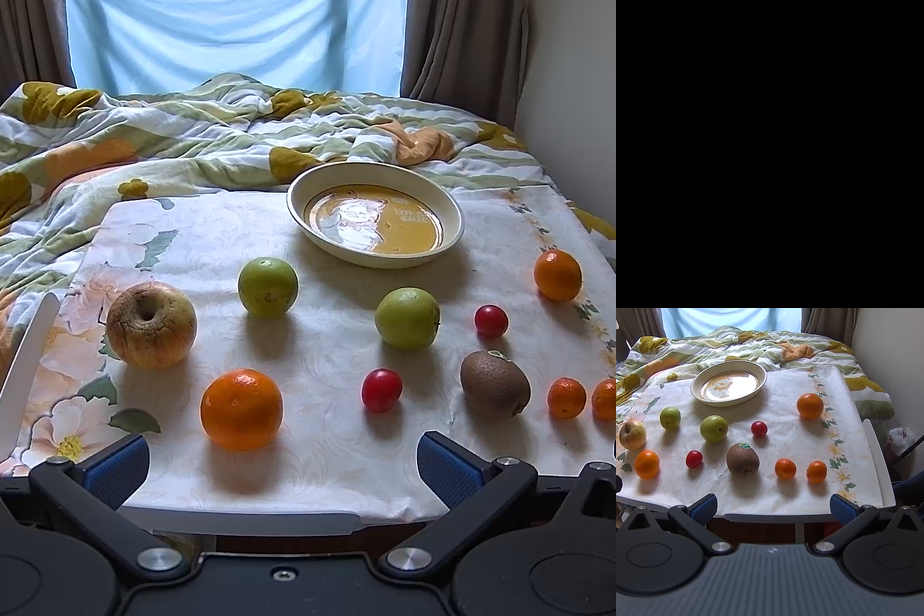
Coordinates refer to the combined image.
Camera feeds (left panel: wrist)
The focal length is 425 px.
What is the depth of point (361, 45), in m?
1.30
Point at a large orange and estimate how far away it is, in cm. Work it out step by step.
Position in the image: (242, 409)
Edges: (241, 368), (241, 452)
Apparent span = 452 - 368 = 84 px
True span ≈ 5.5 cm
Distance = focal length · true span / apparent span = 425 · 5.5 / 84 = 27.8 cm
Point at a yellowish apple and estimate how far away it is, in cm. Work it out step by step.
Position in the image: (151, 326)
Edges: (151, 282), (151, 369)
Apparent span = 369 - 282 = 87 px
True span ≈ 6.6 cm
Distance = focal length · true span / apparent span = 425 · 6.6 / 87 = 32.2 cm
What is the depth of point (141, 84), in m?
1.37
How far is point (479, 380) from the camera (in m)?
0.29
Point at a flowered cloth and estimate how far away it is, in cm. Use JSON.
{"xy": [330, 456], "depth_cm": 28.6}
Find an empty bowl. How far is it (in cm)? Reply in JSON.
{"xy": [374, 221], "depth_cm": 45.4}
